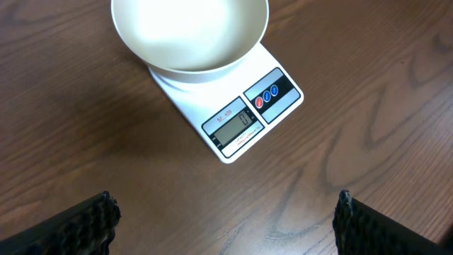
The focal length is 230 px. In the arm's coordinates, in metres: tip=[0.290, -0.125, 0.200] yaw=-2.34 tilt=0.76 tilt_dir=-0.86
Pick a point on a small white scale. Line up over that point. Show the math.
Small white scale: pixel (233, 106)
Where the gripper would land: (212, 201)
Gap right in the image ≈ 0.025 m
Gap up in the image ≈ 0.121 m
Image right, in the arm's axes = (cos(yaw), sin(yaw)) = (cos(-2.34), sin(-2.34)) = (-0.696, -0.718)
Image up, in the arm's axes = (-sin(yaw), cos(yaw)) = (0.718, -0.696)
Move = gap right × image right + gap up × image up = 0.025 × (-0.696, -0.718) + 0.121 × (0.718, -0.696) = (0.069, -0.102) m
New position = tip + move = (0.290, -0.125) + (0.069, -0.102) = (0.359, -0.227) m
Length of the move = √(0.069² + (-0.102)²) = 0.123 m
Lined up to begin with (within 0.02 m)? 0.123 ≥ 0.02, so no
